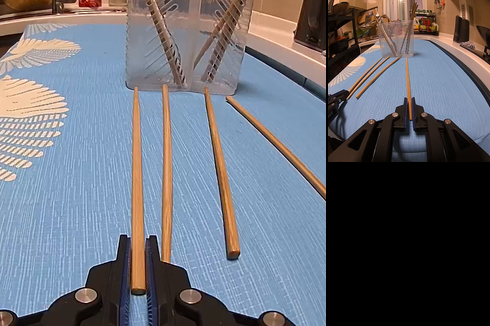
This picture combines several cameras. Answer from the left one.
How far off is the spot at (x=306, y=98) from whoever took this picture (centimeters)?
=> 37.5 cm
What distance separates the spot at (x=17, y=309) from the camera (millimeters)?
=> 91 mm
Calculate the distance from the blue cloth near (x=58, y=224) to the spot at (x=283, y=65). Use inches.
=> 20.5 in
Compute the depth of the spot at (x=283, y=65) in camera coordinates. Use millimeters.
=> 487 mm
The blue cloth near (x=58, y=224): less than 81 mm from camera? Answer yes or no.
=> no
